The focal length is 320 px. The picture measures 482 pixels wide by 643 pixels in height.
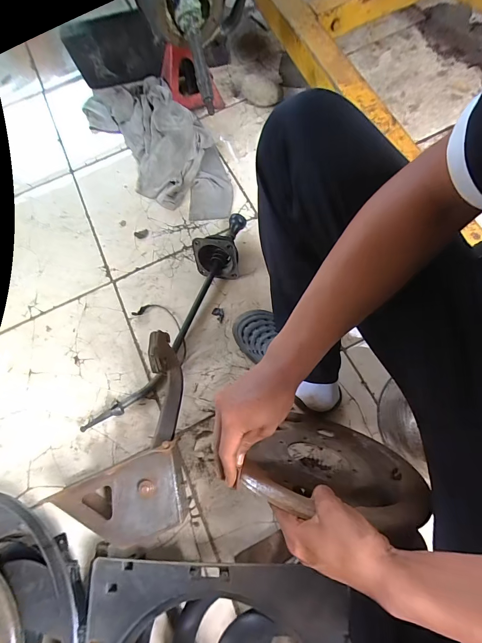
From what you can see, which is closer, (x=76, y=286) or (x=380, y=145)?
(x=380, y=145)

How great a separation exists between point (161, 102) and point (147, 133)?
9.0cm

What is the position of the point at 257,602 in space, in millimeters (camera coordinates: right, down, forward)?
(25, 429, 488)

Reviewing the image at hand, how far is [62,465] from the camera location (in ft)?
2.114

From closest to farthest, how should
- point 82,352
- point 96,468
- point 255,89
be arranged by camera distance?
point 96,468
point 82,352
point 255,89

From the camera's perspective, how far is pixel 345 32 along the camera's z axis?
81.7 cm

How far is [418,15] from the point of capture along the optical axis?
2.815 ft

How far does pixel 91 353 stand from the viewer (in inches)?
28.26

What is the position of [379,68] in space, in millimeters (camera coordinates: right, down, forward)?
(391, -712, 899)

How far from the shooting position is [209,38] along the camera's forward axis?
0.701 metres

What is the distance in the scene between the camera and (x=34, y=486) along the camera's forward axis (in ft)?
2.066

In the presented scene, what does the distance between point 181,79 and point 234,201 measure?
16.95 inches

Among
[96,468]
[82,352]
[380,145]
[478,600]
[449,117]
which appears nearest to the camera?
[478,600]

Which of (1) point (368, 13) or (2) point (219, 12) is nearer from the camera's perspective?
(2) point (219, 12)

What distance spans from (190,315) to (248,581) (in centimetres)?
49.3

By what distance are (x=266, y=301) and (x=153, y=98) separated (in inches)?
25.56

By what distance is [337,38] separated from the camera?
82.0 centimetres

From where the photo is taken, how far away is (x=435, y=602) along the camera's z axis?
264 mm

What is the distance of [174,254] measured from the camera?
79.7cm

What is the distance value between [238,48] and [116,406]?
1.168m

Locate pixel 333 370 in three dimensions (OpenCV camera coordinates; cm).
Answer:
(15.9, 8.4, 55.0)

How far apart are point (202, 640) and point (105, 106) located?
4.147 feet

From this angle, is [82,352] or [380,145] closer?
[380,145]
